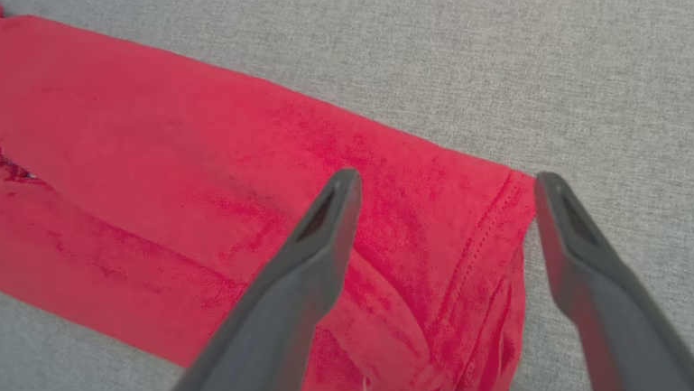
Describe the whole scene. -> A soft red fabric item stretches from the upper left towards the lower right, with folds and a stitched hem near its right end. It rests on a plain grey surface with a woven texture. Two dark grey gripper fingers reach in from the bottom of the view.
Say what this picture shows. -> A piece of red fabric, possibly a garment, lies on a grey woven-looking surface beneath two dark gripper fingers.
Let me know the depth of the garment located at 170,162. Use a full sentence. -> The garment located at 170,162 sits 24.2 centimeters from the camera.
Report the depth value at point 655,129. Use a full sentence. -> The depth of point 655,129 is 16.9 centimeters.
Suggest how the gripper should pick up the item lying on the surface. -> Pinch a fold or edge gently.
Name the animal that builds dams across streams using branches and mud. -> The beaver builds dams from branches and mud.
